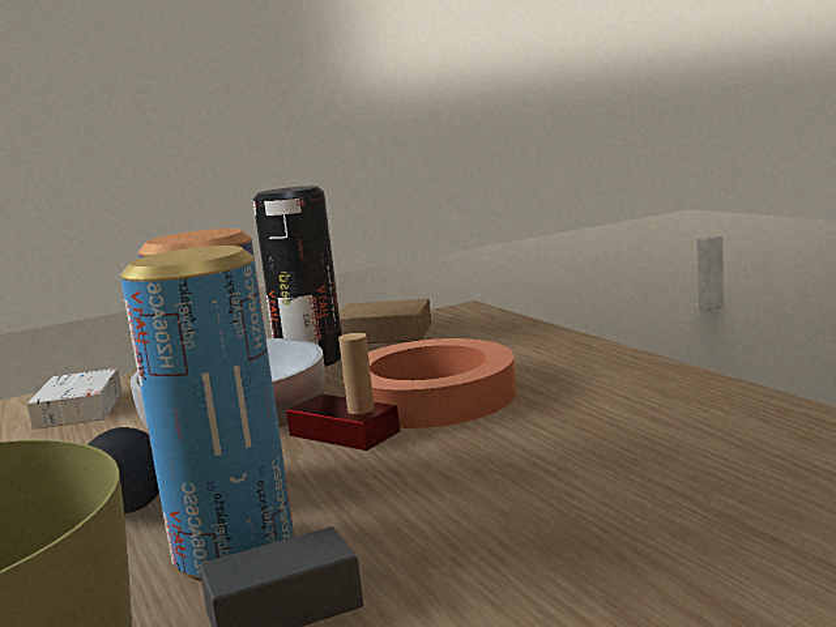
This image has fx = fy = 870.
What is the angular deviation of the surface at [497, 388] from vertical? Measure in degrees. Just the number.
0

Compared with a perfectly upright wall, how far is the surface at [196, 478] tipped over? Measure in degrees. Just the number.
0

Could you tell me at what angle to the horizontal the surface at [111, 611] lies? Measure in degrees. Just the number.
84

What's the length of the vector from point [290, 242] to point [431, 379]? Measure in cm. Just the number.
17.2

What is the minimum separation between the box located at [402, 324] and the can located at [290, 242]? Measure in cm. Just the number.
1.8

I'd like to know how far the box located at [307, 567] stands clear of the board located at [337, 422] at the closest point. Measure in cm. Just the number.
13.1

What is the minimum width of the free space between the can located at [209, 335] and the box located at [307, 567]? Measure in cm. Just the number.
1.5

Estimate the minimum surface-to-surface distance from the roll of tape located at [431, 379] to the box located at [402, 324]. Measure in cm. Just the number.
8.7

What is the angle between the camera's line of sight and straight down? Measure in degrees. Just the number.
77

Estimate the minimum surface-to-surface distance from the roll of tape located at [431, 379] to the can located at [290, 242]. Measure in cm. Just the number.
6.4

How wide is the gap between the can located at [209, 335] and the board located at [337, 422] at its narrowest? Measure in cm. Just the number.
9.2

